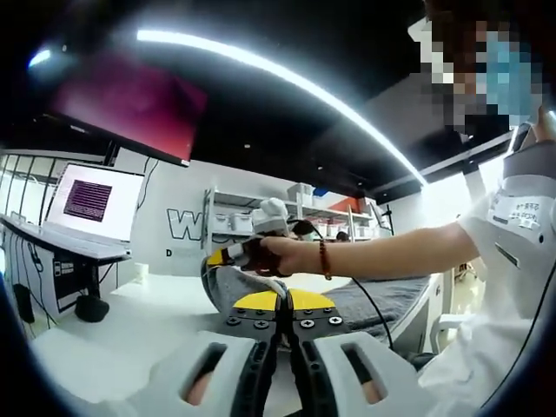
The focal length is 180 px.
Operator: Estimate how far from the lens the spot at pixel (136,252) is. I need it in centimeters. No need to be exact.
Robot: 195 centimeters.
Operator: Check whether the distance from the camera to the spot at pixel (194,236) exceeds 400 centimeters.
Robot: No.
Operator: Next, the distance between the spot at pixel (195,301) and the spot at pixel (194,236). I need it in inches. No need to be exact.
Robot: 98 inches.
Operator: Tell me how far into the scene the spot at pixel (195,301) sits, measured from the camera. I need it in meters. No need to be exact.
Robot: 0.44 meters.
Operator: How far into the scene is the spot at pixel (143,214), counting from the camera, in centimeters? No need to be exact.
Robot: 218 centimeters.
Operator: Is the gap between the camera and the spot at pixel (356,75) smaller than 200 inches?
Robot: Yes.
